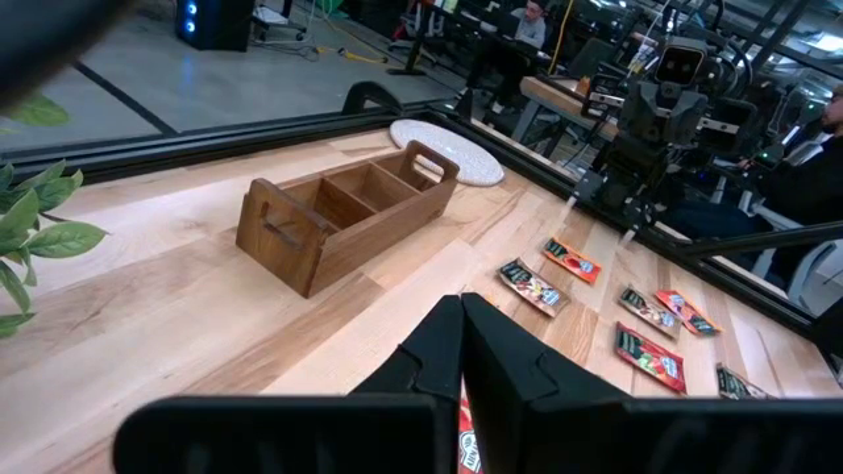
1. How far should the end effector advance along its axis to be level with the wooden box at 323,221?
18.7cm
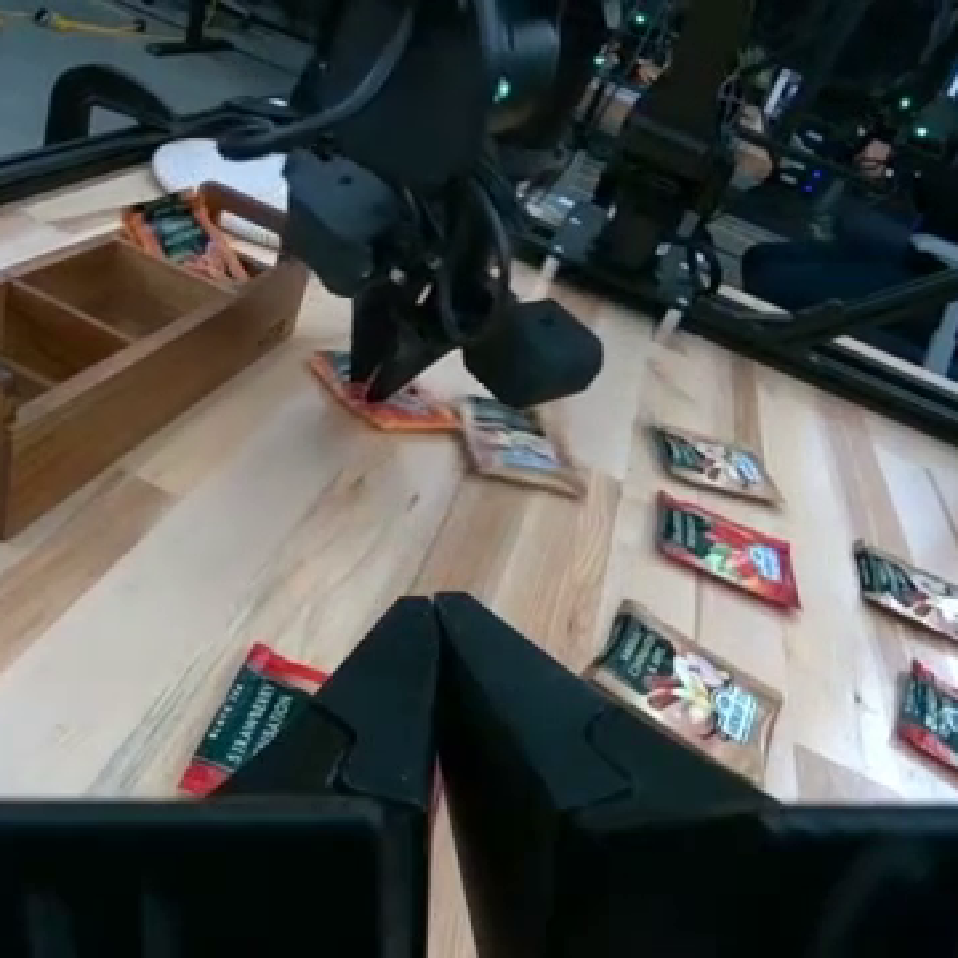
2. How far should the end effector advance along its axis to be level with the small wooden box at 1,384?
17.0cm
